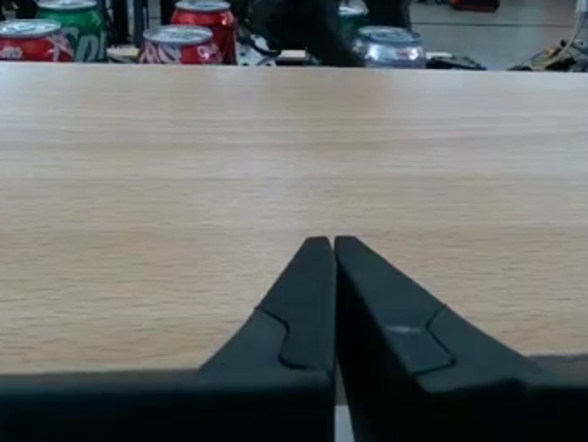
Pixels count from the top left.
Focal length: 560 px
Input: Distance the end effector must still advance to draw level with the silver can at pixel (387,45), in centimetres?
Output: 41 cm
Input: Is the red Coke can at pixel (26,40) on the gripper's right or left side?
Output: left
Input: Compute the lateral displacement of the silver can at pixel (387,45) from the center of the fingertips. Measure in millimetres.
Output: right: 83 mm
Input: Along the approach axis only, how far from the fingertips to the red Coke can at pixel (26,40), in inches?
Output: 13 in
